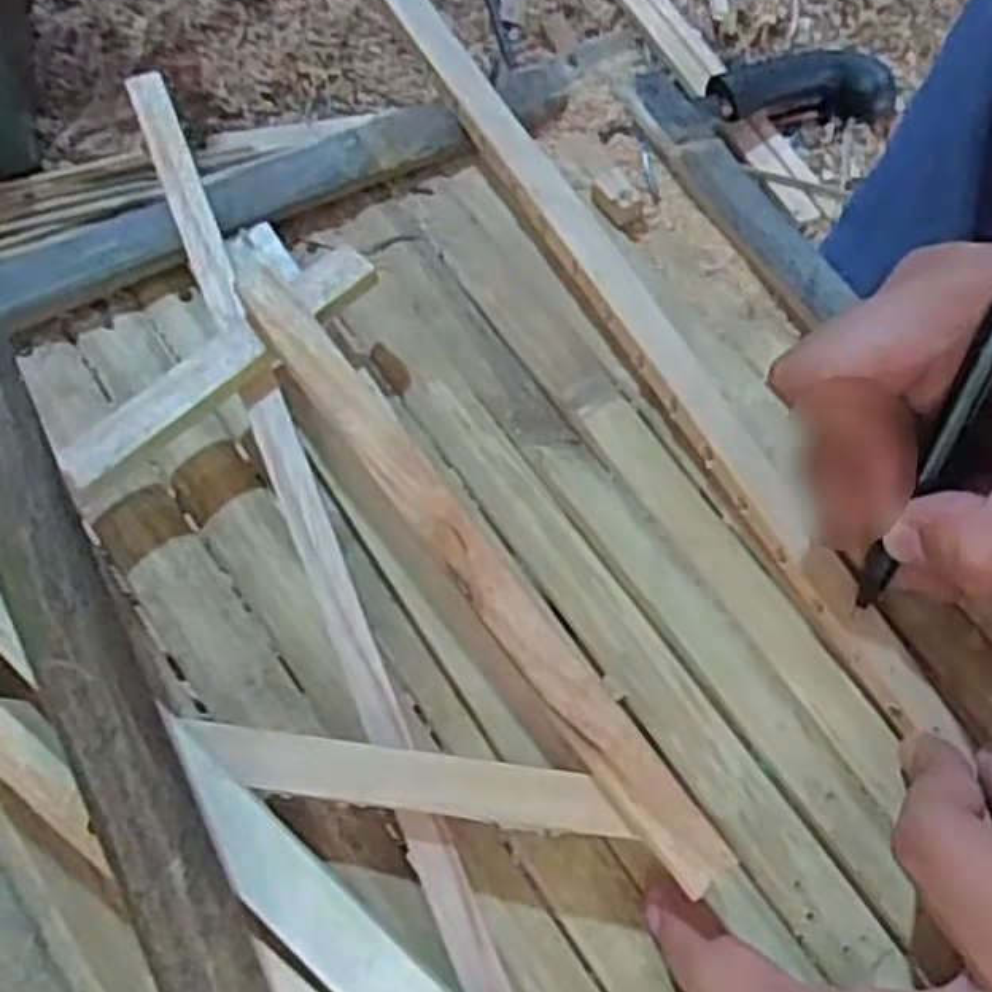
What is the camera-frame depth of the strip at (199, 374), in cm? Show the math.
Opposite edges: (61, 470), (347, 246)
Real size parallel to the image plane ≈ 9.8 cm
Size in pixels = √((347 - 61)² + (470 - 246)²) = 363 px
Focal length ≈ 1070 px
Distance = focal length · real size / size in pixels = 1070 · 9.8 / 363 = 28.9 cm
